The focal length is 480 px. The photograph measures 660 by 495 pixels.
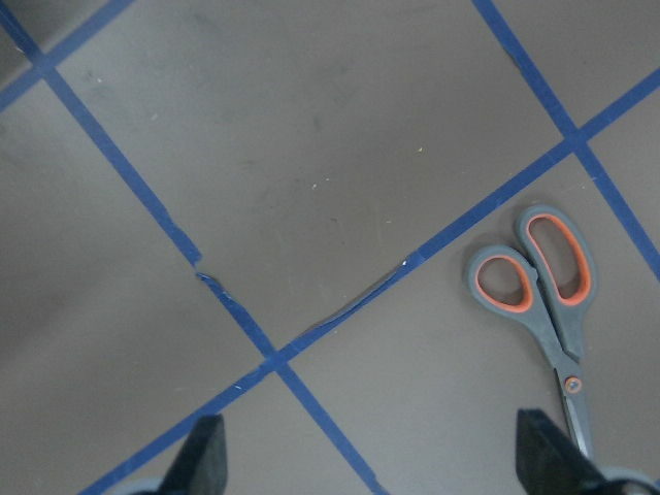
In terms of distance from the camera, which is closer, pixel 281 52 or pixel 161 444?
pixel 281 52

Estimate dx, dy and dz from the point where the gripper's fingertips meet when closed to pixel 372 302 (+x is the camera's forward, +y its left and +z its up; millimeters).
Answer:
(155, -15, 23)

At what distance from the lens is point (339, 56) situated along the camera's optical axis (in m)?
0.30

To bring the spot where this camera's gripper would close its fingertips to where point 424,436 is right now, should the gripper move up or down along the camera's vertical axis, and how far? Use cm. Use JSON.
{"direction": "down", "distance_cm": 7.1}

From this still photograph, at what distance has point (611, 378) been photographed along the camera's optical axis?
0.32 metres

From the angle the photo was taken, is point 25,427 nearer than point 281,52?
No

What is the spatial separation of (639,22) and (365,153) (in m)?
0.19

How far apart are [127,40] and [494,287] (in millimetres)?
280

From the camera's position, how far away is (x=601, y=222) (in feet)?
1.02

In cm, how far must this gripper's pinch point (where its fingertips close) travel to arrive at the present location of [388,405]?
17.4

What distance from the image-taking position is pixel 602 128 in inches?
11.88

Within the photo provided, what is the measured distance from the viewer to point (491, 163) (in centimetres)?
30.4

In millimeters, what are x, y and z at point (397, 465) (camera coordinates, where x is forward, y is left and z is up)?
(331, -46, -150)

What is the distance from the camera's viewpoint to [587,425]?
0.32 m

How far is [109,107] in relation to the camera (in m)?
0.30

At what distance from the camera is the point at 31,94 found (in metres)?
0.30

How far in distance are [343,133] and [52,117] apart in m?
0.18

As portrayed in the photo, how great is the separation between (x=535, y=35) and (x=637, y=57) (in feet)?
0.22

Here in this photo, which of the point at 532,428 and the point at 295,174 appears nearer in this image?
the point at 532,428

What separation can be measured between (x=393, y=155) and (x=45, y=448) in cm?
30.8

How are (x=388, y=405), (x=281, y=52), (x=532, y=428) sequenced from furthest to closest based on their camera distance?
(x=388, y=405), (x=281, y=52), (x=532, y=428)

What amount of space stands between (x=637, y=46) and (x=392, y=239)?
0.633ft

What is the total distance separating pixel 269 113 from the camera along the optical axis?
0.984 feet

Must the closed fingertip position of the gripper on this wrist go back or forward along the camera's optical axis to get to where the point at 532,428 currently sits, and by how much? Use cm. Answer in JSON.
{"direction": "back", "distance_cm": 2.6}

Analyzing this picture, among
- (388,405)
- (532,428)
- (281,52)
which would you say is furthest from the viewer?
(388,405)

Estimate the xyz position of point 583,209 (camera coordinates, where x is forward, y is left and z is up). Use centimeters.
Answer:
(30.8, -16.2, 2.5)

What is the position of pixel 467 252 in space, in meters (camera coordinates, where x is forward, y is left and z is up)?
(0.312, -0.089, -0.002)
